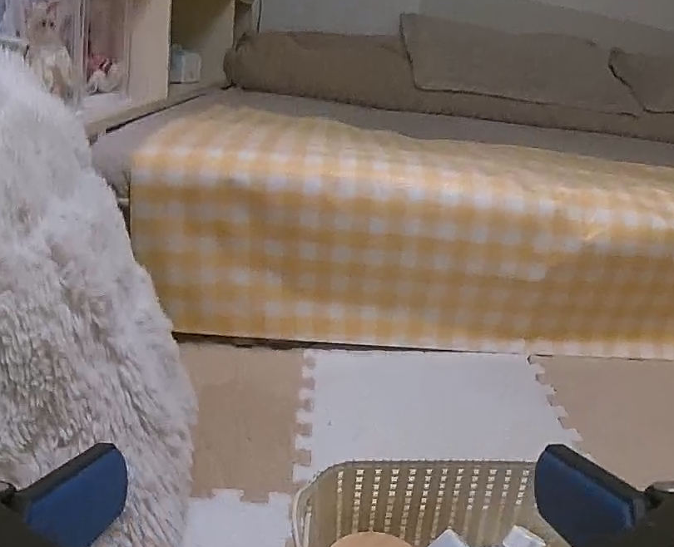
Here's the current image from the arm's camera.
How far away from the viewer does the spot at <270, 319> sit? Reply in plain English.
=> 760 millimeters from the camera.
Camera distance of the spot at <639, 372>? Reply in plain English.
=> Estimated at 746 millimeters.
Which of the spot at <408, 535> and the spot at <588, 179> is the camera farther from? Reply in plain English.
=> That would be the spot at <588, 179>.
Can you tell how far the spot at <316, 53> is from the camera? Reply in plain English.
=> The spot at <316, 53> sits about 1775 millimeters away.
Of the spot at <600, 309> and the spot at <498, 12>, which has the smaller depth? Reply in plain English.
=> Should be the spot at <600, 309>.
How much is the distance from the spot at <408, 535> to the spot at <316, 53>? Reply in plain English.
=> 1594 millimeters or so.
